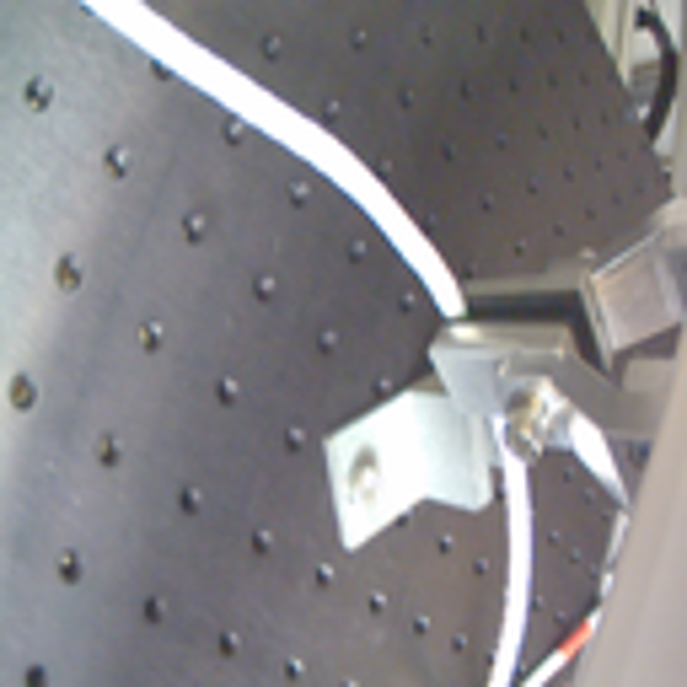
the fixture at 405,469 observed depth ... 0.189 meters
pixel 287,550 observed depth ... 0.165 meters
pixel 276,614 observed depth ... 0.162 meters
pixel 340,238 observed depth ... 0.177 meters
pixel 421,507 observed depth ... 0.198 meters
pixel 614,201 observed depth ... 0.294 meters
